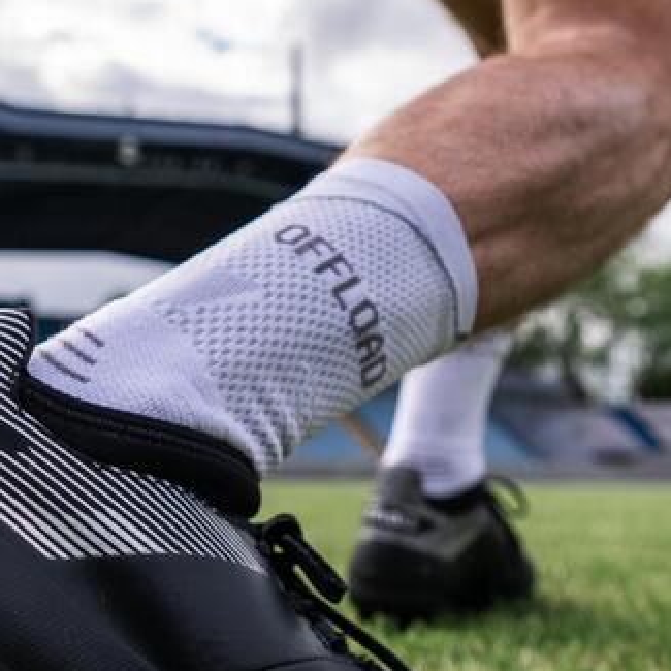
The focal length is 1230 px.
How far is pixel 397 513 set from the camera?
1853 millimetres

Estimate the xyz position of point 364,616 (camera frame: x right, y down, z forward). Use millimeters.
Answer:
(43, 415, 1910)

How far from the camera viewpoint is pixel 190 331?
755mm

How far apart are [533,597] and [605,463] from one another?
95.6 ft

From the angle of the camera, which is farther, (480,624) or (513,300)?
(480,624)

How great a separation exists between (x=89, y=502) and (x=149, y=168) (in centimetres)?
2267

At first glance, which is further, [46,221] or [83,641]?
[46,221]

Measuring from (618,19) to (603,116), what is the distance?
109 millimetres

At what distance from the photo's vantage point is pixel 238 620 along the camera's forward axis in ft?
2.36

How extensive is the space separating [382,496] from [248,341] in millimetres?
1151

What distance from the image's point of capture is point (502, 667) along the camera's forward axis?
148cm

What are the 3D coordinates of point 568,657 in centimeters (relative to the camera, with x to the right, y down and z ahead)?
(29, 39, 157)

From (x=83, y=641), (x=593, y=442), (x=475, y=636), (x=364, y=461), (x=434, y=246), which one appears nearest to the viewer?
(x=83, y=641)

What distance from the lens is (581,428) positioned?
103 ft

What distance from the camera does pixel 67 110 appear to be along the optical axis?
67.5 ft

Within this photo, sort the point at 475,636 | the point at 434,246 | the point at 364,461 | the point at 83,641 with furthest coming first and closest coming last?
the point at 364,461 → the point at 475,636 → the point at 434,246 → the point at 83,641

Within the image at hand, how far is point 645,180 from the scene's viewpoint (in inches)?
38.6

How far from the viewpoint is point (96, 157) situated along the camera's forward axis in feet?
72.8

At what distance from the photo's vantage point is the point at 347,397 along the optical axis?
2.76ft

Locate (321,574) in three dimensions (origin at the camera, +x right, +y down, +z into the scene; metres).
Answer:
(-0.01, 0.15, 0.80)

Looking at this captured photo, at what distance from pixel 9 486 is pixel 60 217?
2694cm

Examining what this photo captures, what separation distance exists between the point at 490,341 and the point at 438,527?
0.28 metres

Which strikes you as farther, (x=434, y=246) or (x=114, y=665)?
(x=434, y=246)
